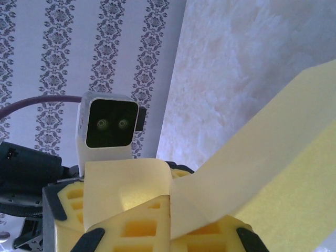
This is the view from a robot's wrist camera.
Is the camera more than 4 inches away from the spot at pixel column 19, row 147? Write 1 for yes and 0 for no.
1
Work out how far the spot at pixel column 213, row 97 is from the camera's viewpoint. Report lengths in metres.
0.413 metres
